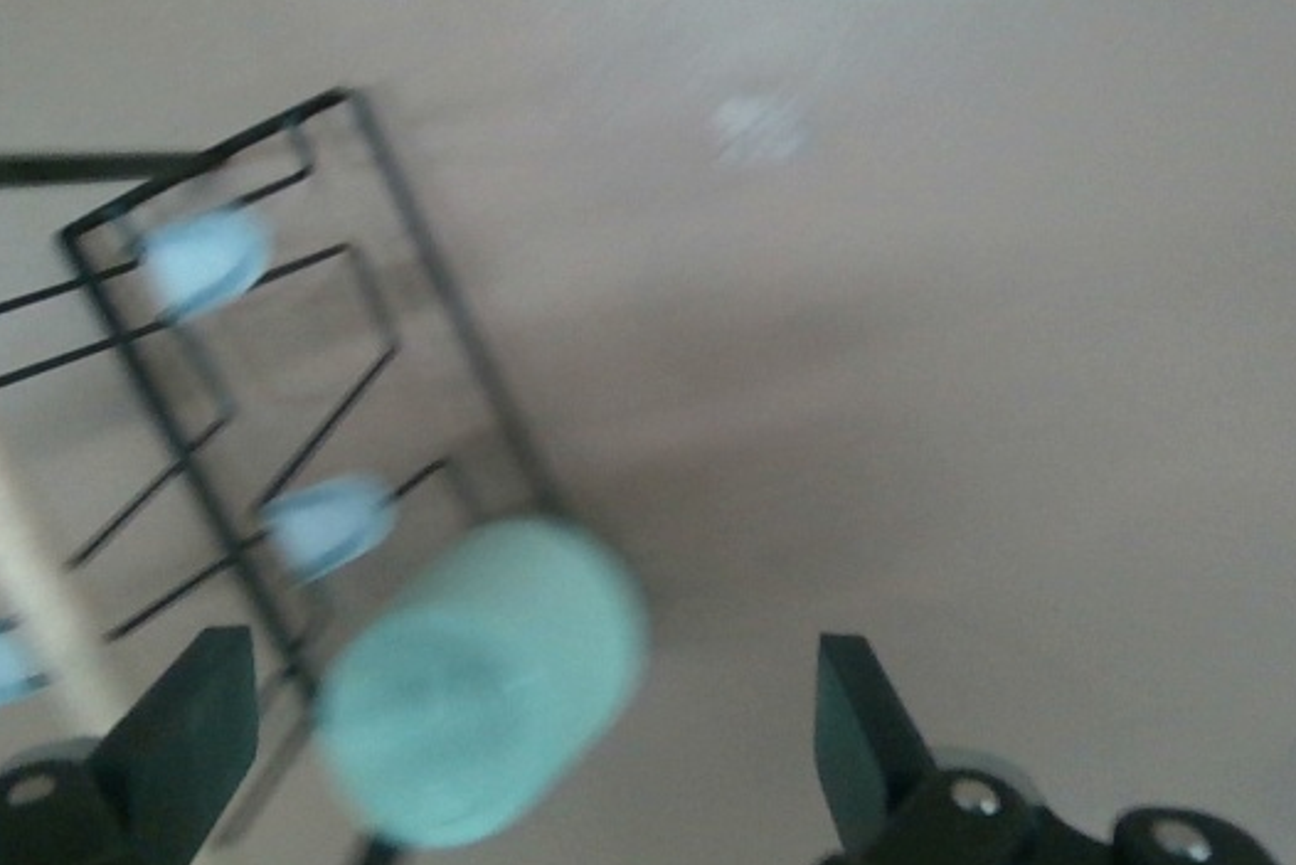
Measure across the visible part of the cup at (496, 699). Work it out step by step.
Physical size ≈ 6.7 cm
Edges: (400, 602), (567, 770)
Size in the image = √((567 − 400)² + (770 − 602)²) = 237 px
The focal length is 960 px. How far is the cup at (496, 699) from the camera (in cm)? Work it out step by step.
Depth = focal length × physical size ÷ size in the image = 960 × 6.7 ÷ 237 = 27.1 cm
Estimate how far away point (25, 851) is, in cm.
9.6
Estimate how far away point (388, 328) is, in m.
0.369
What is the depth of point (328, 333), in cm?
37.1
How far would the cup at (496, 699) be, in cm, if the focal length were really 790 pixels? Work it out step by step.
Depth = focal length × physical size ÷ size in the image = 790 × 6.7 ÷ 237 = 22.3 cm
